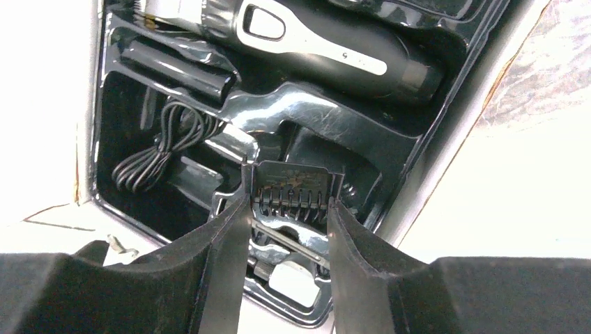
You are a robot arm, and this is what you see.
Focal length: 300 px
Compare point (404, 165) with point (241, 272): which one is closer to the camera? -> point (241, 272)
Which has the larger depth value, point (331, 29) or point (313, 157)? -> point (313, 157)
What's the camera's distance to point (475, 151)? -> 17.8 cm
